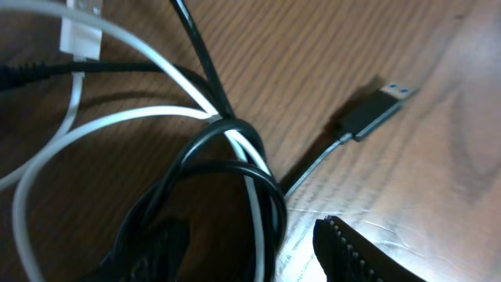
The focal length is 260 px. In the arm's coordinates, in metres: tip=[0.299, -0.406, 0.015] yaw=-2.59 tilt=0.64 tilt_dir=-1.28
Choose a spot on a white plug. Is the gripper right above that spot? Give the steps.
White plug: at (81, 36)
Where the gripper would land: (241, 222)
Offset right in the image ~ -0.067 m
Offset up in the image ~ 0.074 m
Image right, in the arm's axes = (cos(yaw), sin(yaw)) = (cos(-2.59), sin(-2.59)) = (-0.852, -0.524)
Image up, in the arm's axes = (-sin(yaw), cos(yaw)) = (0.524, -0.852)
Move = offset right * image right + offset up * image up = -0.067 * (-0.852, -0.524) + 0.074 * (0.524, -0.852) = (0.096, -0.028) m
Target = tip + move = (0.299, -0.406) + (0.096, -0.028) = (0.395, -0.434) m
Distance to move = sqrt(0.096**2 + (-0.028)**2) = 0.100 m
Lined up (within 0.02 m)? 0.100 >= 0.02, so no
